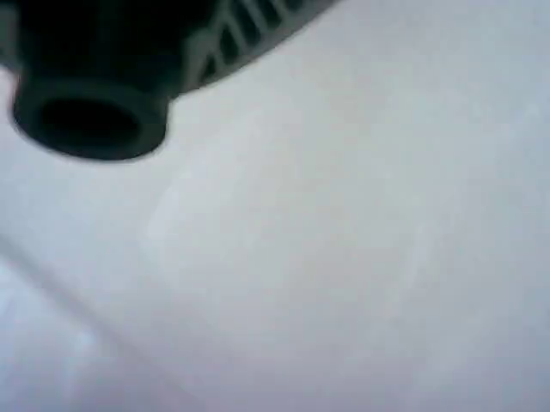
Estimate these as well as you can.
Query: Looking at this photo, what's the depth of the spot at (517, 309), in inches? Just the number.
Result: 8.7
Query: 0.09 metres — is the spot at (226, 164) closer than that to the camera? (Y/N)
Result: N
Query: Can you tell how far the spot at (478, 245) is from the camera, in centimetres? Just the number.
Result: 20.9
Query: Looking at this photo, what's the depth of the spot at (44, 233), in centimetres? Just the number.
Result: 21.0
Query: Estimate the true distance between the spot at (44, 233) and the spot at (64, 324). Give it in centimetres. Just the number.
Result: 5.7
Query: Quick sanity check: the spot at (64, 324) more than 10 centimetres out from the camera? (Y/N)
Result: Y
